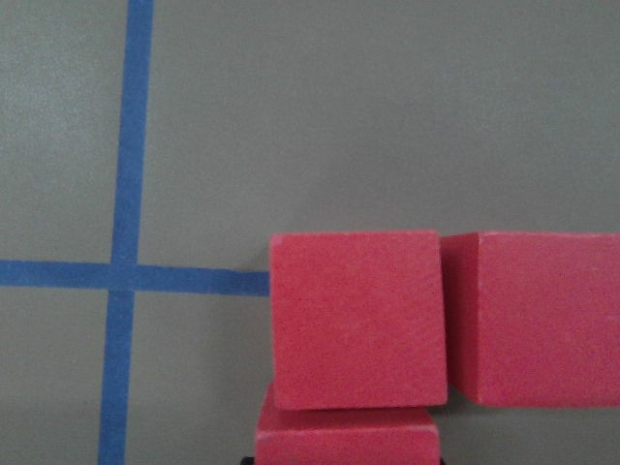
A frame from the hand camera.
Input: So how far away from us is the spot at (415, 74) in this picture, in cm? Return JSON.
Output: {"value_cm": 18.3}
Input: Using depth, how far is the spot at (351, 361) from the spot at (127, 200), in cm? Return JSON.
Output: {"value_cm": 10.9}
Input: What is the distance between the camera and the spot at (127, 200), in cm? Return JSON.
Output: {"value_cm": 17.6}
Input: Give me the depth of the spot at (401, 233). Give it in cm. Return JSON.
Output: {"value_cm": 12.9}
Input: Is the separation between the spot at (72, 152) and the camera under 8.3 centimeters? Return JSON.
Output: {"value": false}
